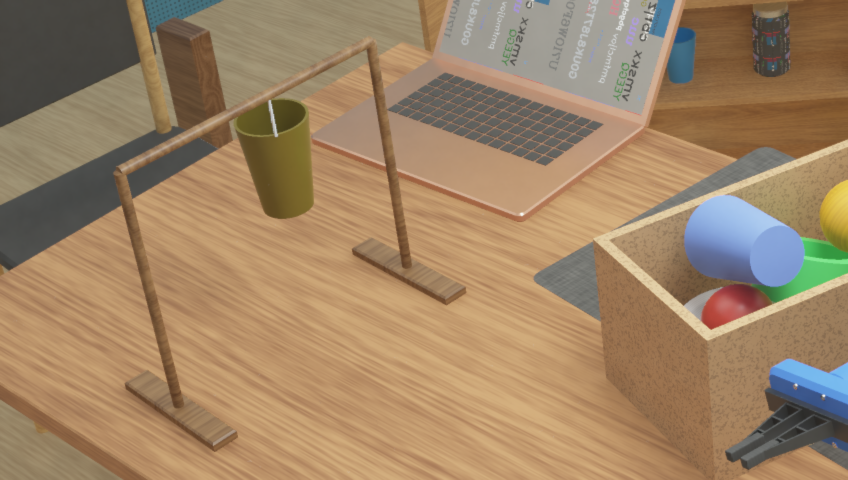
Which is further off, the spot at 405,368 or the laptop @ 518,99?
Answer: the laptop @ 518,99
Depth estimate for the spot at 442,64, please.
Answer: ~2.48 m
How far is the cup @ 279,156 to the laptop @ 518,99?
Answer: ~0.54 m
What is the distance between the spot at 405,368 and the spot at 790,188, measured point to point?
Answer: ~0.44 m
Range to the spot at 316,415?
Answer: ~1.91 m
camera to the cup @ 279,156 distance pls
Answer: ~1.91 m
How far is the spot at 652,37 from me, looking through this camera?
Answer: ~2.28 m
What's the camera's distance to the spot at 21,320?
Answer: ~2.12 m
